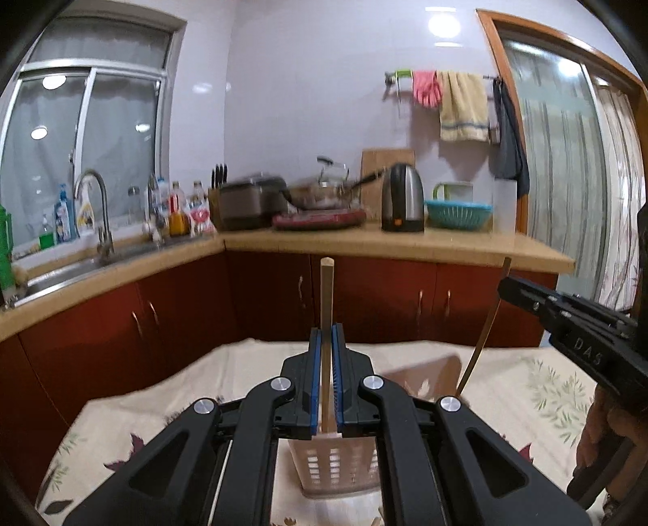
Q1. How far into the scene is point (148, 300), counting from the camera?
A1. Close to 0.583m.

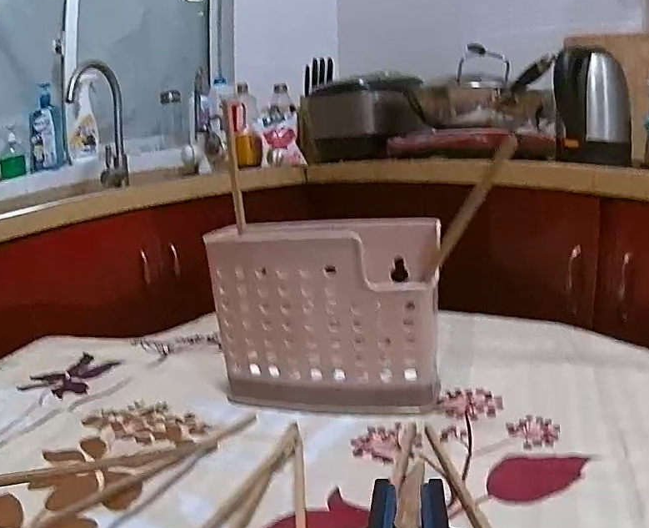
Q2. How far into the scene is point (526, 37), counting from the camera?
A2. Close to 1.277m.

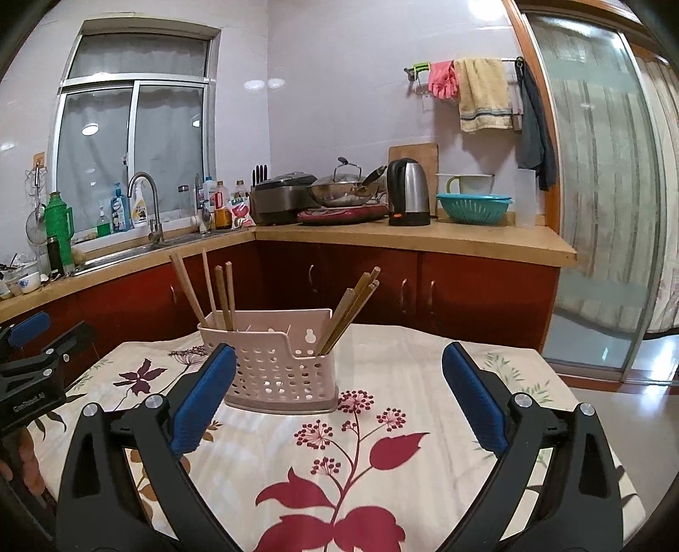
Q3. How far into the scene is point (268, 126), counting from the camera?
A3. Close to 1.658m.

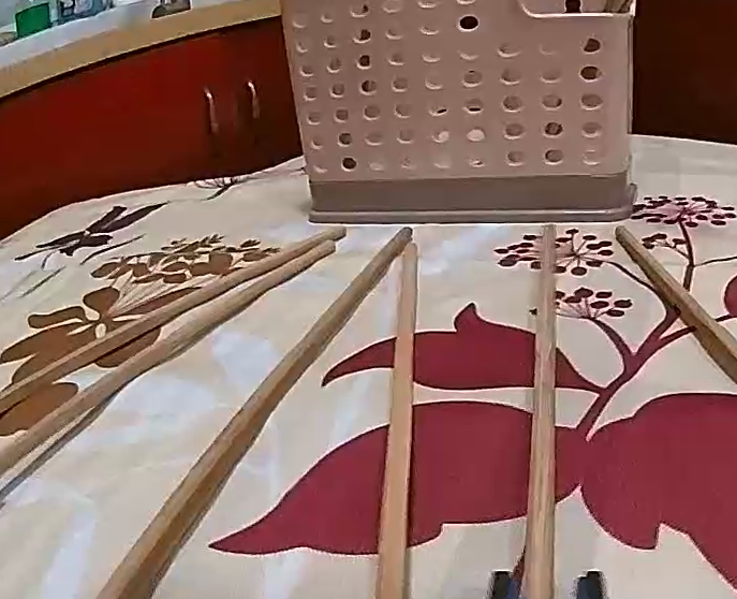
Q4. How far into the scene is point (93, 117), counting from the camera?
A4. Close to 0.854m.

